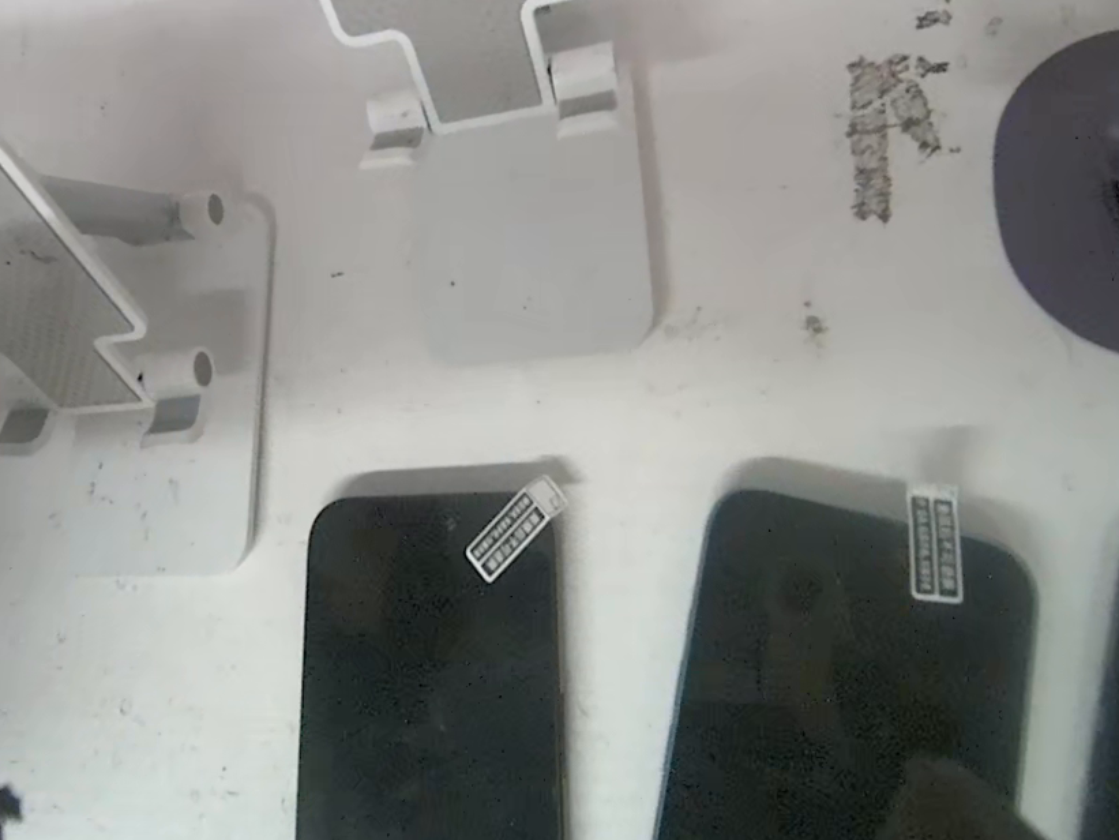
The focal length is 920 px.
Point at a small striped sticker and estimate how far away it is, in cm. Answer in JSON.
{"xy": [514, 536], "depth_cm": 23.9}
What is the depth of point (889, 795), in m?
0.20
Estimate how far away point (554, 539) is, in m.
0.24
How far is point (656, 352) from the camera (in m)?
0.25
